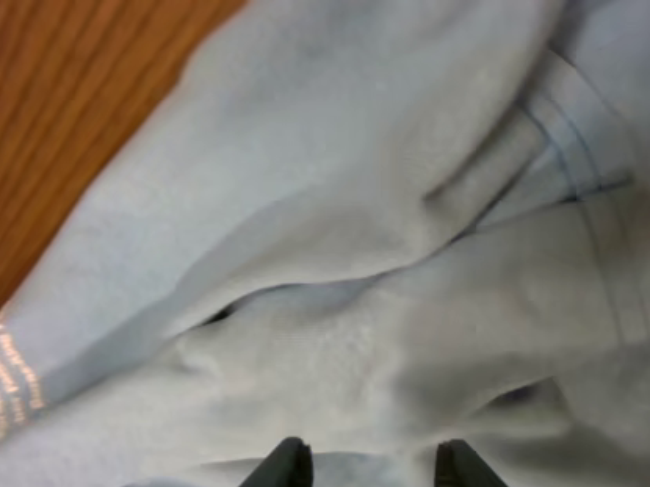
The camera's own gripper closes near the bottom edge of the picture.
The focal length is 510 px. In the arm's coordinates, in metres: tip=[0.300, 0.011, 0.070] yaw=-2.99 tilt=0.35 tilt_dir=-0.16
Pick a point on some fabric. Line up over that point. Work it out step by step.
Fabric: at (356, 268)
Going straight down, the gripper lands at: (444, 329)
Offset right in the image ≈ -0.029 m
Offset up in the image ≈ 0.016 m
Image right, in the arm's axes = (cos(yaw), sin(yaw)) = (cos(-2.99), sin(-2.99)) = (-0.989, -0.151)
Image up, in the arm's axes = (-sin(yaw), cos(yaw)) = (0.151, -0.989)
Move = offset right × image right + offset up × image up = -0.029 × (-0.989, -0.151) + 0.016 × (0.151, -0.989) = (0.031, -0.011) m
Goal = tip + move = (0.300, 0.011) + (0.031, -0.011) = (0.331, 0.000) m
Distance to move = √(0.031² + (-0.011)²) = 0.033 m
Lined up before moving (within 0.02 m)? 0.033 ≥ 0.02, so no
